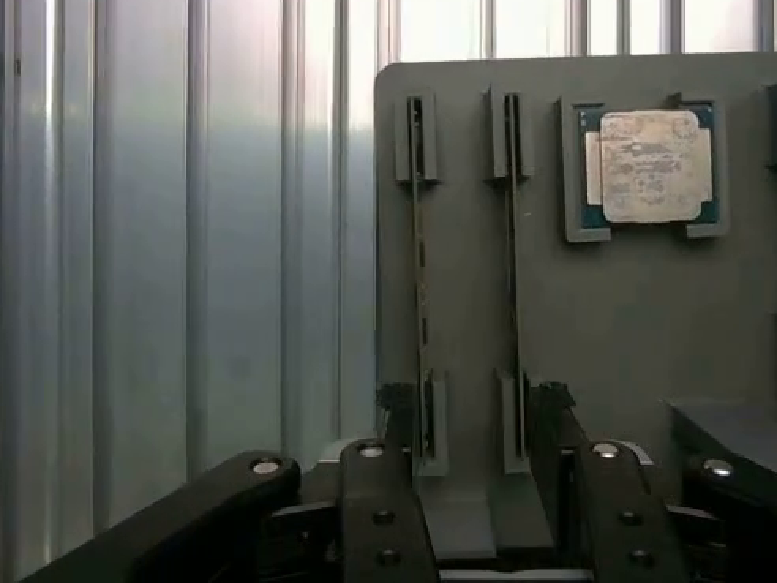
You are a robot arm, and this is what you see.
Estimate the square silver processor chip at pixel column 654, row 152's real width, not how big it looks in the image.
around 4.3 cm
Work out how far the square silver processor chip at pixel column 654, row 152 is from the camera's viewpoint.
around 23.9 cm
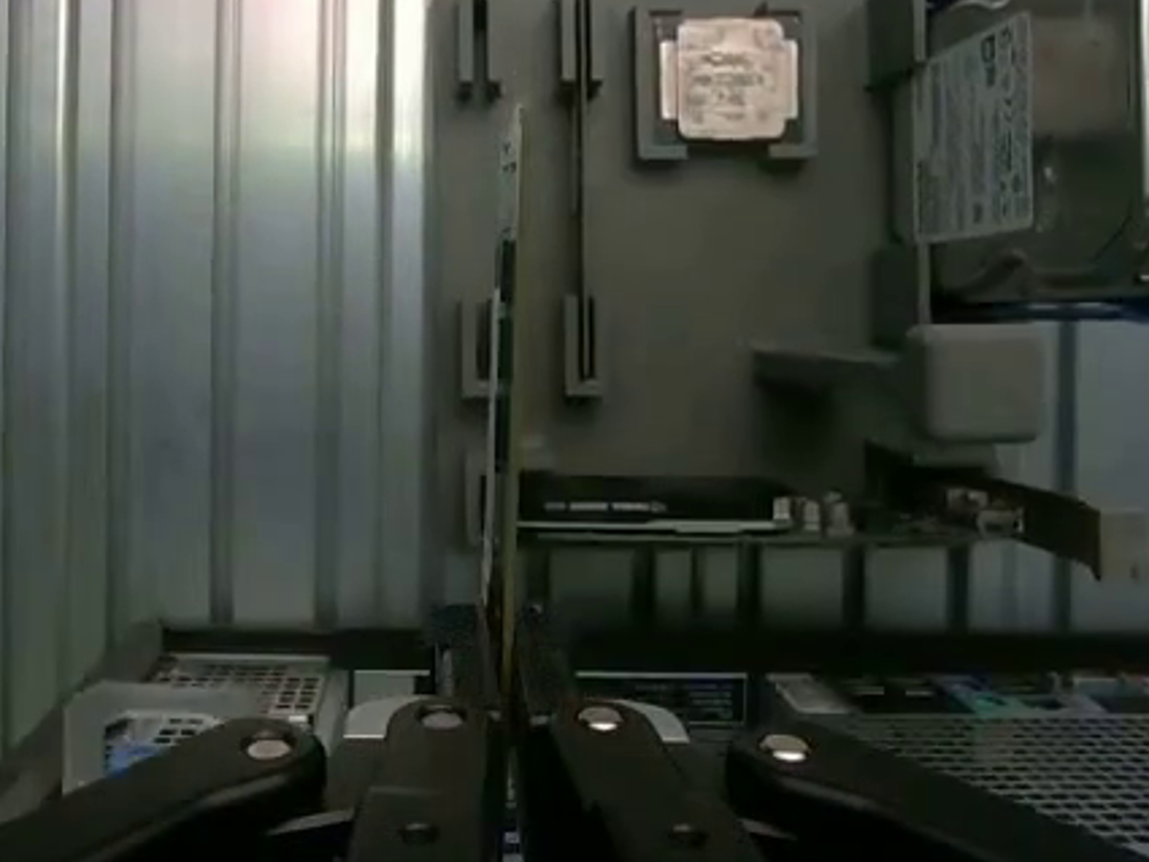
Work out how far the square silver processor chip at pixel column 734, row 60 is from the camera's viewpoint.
around 37.8 cm
